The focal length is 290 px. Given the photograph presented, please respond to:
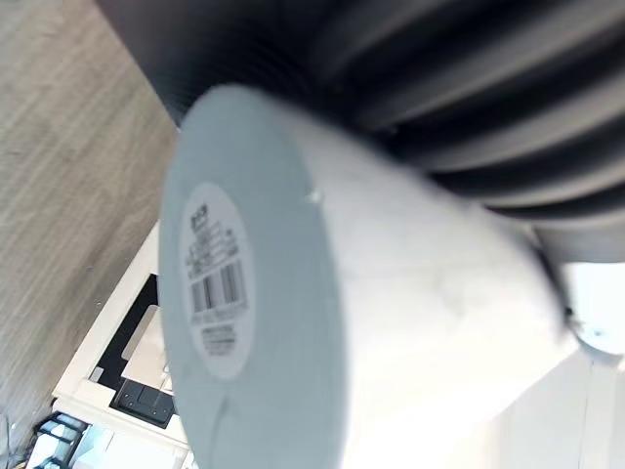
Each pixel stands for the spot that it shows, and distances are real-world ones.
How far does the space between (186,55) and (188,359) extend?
3.12 inches

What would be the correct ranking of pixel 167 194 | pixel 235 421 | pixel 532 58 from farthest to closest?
pixel 167 194
pixel 235 421
pixel 532 58

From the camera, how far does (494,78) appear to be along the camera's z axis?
2.00 inches

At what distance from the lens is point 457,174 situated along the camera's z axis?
0.060 meters

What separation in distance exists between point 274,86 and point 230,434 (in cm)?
8.0

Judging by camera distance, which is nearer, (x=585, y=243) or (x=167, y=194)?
(x=585, y=243)

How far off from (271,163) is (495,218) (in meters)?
0.049

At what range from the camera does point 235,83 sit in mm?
68

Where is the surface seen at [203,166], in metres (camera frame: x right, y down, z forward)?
(-0.029, -0.018, 0.072)

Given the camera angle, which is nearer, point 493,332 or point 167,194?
point 493,332

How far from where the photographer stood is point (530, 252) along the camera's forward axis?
0.220ft

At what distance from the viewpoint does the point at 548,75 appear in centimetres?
4.9

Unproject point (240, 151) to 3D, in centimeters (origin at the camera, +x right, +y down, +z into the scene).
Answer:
(-1.7, -1.8, 6.1)

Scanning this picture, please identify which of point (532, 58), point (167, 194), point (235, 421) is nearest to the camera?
point (532, 58)

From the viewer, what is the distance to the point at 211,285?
2.92 inches

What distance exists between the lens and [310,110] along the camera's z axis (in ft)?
0.187

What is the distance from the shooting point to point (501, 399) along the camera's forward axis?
7.1 cm

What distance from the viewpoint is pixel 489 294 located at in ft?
0.199

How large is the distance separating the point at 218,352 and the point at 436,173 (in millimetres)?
65

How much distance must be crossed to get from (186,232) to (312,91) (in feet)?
0.163

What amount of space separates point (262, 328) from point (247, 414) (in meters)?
0.022

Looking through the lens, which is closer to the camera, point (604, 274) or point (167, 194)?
point (604, 274)

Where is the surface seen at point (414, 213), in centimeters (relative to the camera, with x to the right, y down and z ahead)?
(1.7, -0.5, 5.6)
